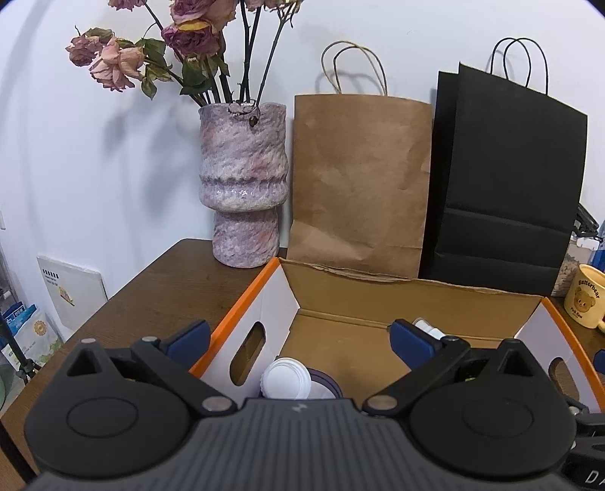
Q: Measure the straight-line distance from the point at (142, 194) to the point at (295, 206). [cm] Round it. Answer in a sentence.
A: The Euclidean distance from the point at (142, 194) to the point at (295, 206) measures 35 centimeters.
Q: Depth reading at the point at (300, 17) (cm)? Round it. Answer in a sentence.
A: The camera sees the point at (300, 17) at a depth of 34 centimeters.
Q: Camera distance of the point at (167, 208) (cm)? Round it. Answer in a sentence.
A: The camera's distance to the point at (167, 208) comes out to 53 centimeters.
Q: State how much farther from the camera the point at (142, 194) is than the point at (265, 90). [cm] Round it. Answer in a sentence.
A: How much farther the point at (142, 194) is than the point at (265, 90) from the camera: 12 centimeters.
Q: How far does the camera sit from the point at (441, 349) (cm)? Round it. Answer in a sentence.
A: The z-distance from the camera to the point at (441, 349) is 9 centimeters.
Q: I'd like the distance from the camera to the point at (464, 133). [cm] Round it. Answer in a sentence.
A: Measured from the camera, the point at (464, 133) is 29 centimeters away.
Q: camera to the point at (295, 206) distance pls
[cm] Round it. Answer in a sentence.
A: The depth of the point at (295, 206) is 44 centimeters.
